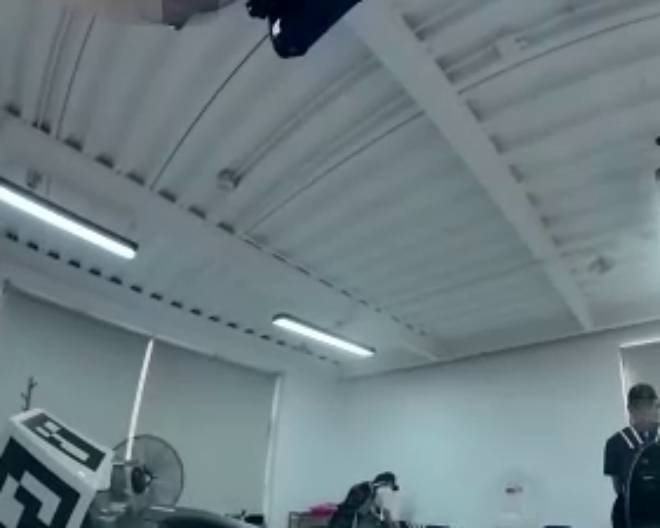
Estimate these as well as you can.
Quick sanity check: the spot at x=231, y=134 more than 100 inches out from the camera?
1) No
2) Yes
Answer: 1
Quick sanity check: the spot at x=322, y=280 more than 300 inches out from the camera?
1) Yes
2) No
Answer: 2
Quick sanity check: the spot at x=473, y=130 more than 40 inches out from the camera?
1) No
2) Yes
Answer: 2
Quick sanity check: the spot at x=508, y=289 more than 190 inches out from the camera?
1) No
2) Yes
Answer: 1
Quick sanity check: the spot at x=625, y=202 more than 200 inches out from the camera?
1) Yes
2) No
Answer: 2
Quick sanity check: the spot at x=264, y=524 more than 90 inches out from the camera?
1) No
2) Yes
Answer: 2
